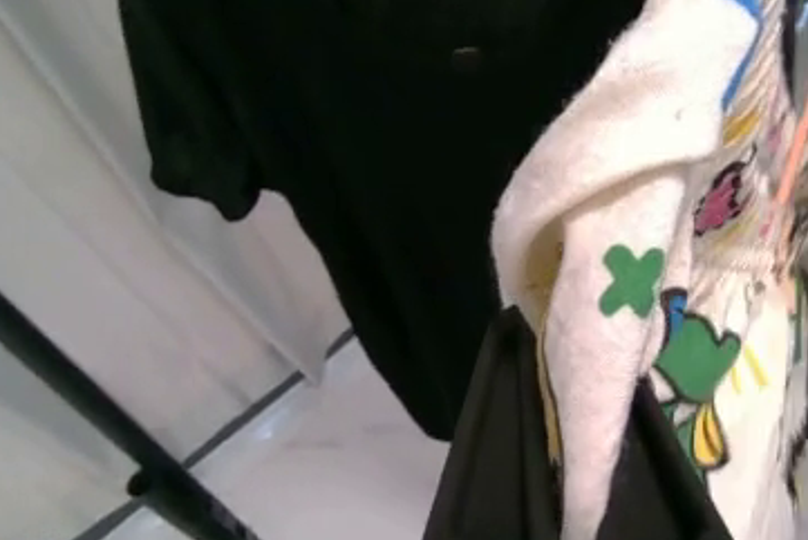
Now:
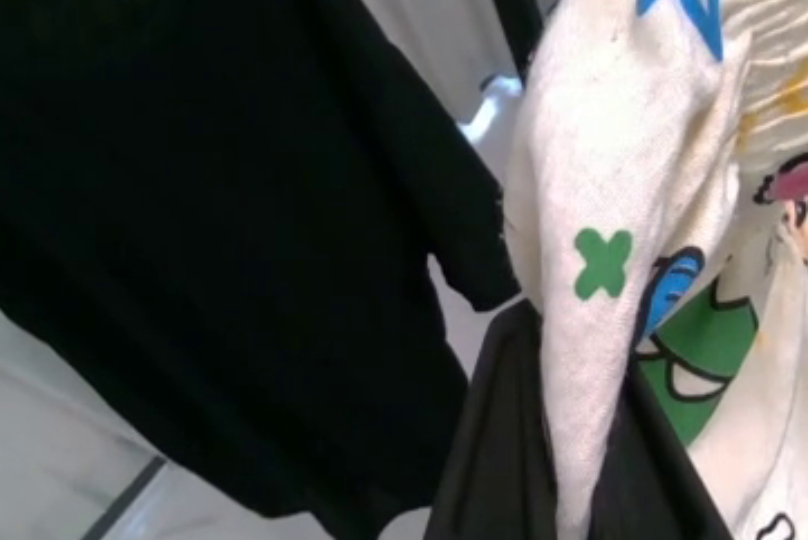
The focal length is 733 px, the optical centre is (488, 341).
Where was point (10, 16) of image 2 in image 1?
[401, 8]
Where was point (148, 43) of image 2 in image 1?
[503, 47]
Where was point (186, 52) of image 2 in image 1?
[530, 59]
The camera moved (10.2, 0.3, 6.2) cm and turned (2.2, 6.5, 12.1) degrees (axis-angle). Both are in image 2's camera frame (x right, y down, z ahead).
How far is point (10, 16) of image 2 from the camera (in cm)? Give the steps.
In image 1: (401, 8)
Lens distortion: too large to triangulate
Depth ≈ 35.9 cm
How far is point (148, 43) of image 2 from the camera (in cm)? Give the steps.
In image 1: (503, 47)
Lens distortion: small
Corrected for the turn = (503, 47) rotated by (-2.2, -6.5, -12.1) degrees = (362, 89)
Disparity in x = 362 - 148 = 214 px
Pixels from centre = 362 - 488 = -126 px
Depth = (focal length * move right - pixels from centre * move ahead) / disparity = (733 * 10.2 - (-126) * 6.2) / 214 = (7476.6 - (-781.2)) / 214 = 8257.8 / 214 = 38.6 cm
